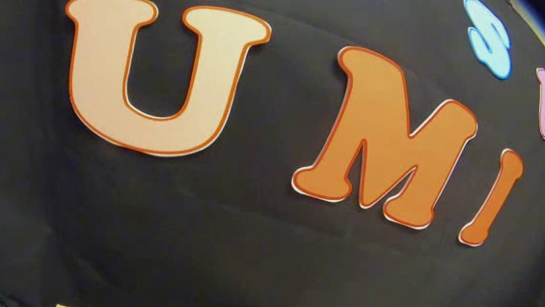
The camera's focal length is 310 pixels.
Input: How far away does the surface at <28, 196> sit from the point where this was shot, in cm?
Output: Its depth is about 47.3 cm.
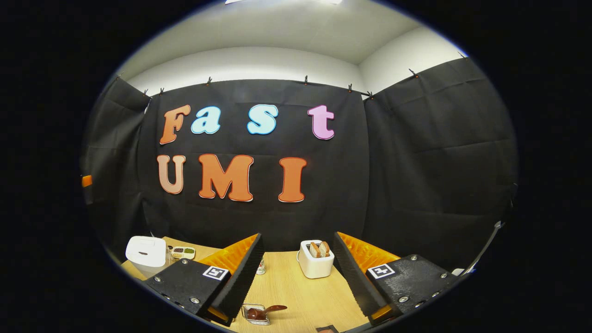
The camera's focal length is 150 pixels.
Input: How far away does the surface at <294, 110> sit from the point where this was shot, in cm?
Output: Its depth is about 87.7 cm.
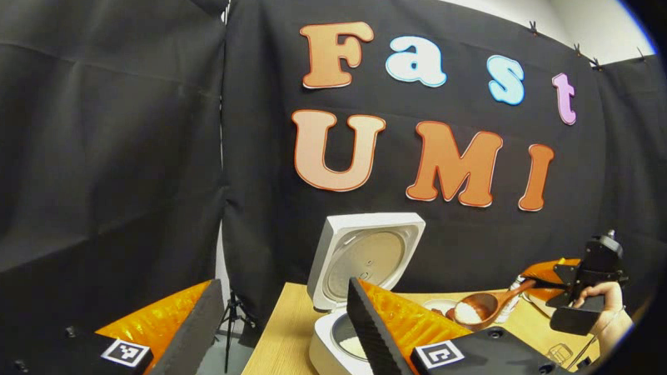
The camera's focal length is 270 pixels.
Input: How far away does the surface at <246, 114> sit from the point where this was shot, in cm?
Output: Its depth is about 92.6 cm.
